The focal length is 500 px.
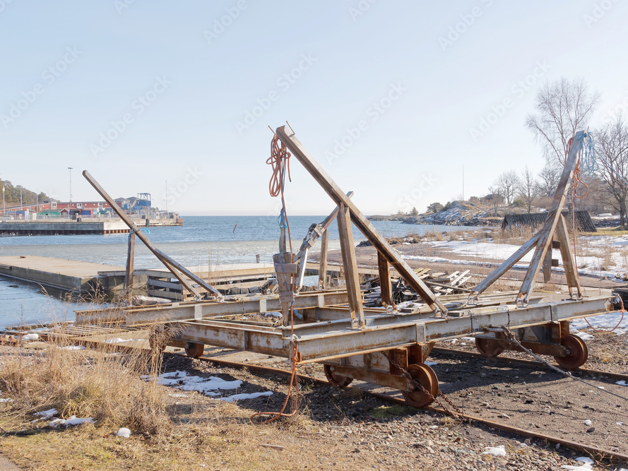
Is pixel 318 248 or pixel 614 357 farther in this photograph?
pixel 318 248

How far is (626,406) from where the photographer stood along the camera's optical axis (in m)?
5.78

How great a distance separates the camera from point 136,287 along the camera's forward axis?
1873cm

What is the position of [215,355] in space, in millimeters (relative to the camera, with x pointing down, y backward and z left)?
(2156, -8992, 1762)

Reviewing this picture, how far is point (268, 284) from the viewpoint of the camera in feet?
59.1

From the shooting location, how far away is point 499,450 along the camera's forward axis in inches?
180

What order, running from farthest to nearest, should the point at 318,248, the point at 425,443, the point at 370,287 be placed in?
the point at 318,248
the point at 370,287
the point at 425,443

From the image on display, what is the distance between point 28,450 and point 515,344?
6.21 meters

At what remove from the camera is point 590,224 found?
38523mm

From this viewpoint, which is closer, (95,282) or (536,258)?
(536,258)

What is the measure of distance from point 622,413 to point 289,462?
12.8 feet

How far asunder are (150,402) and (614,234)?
111 ft

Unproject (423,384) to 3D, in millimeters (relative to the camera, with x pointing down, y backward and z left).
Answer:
(1679, -5630, -1232)

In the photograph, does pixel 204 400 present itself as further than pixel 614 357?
No

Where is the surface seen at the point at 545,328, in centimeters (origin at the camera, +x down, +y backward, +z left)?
(140, -755, -350)

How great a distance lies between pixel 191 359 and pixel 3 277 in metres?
22.0

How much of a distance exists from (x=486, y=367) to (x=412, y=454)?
3.78 metres

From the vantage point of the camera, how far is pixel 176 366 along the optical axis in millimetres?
8096

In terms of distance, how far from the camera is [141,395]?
5055 mm

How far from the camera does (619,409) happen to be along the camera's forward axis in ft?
18.7

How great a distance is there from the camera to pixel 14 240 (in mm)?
69827

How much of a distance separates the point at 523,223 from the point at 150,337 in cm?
3627

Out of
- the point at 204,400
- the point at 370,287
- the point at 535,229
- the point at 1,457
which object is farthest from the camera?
the point at 535,229
